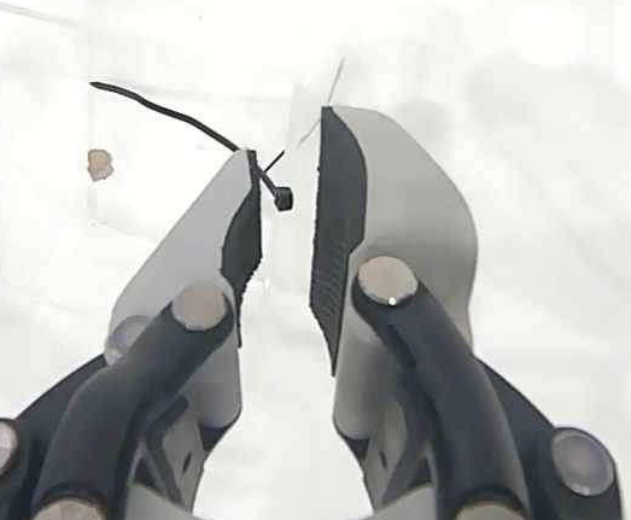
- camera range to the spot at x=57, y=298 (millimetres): 252
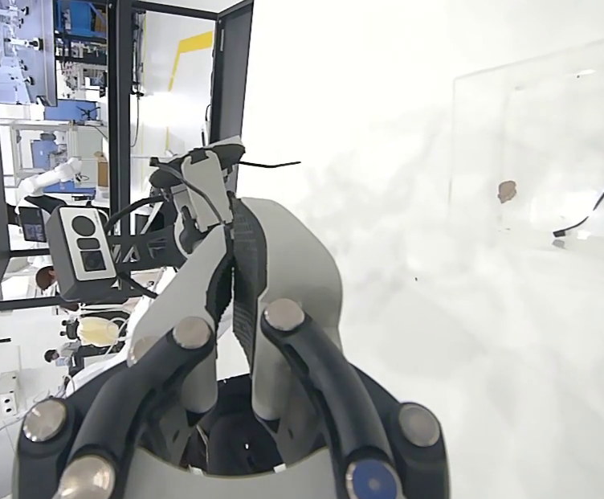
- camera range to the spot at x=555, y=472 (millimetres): 251
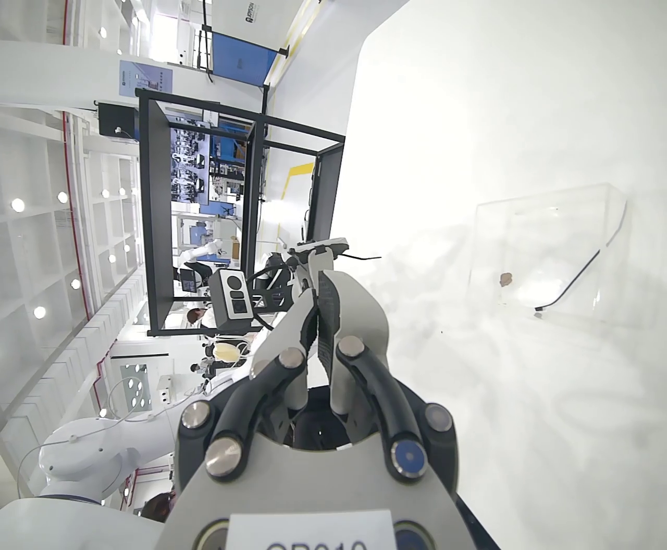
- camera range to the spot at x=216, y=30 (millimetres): 2481
